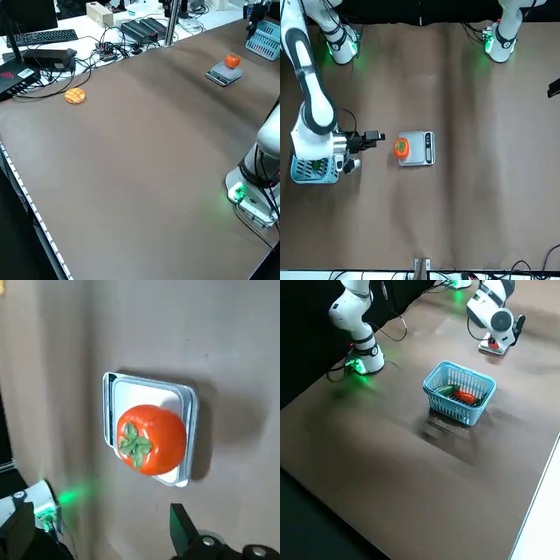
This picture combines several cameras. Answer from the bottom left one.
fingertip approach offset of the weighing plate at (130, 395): 20.1 cm
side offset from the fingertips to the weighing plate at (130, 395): right 2.8 cm
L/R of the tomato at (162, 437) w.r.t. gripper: right
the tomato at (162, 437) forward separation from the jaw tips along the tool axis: 8.9 cm
